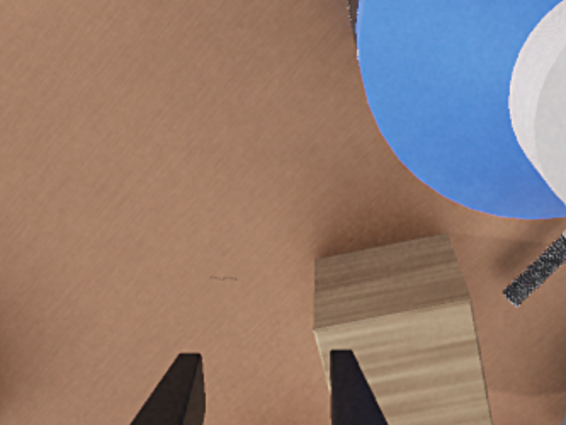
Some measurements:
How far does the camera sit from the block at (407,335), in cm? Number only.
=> 22.4
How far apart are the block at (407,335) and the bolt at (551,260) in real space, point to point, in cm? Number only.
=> 6.2
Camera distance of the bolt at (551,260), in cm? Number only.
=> 25.1
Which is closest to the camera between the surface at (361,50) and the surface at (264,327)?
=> surface at (361,50)
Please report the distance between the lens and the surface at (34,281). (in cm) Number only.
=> 27.7
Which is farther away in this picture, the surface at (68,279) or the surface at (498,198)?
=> surface at (68,279)
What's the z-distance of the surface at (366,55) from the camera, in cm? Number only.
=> 13.1
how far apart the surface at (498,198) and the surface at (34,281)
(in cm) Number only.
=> 19.4
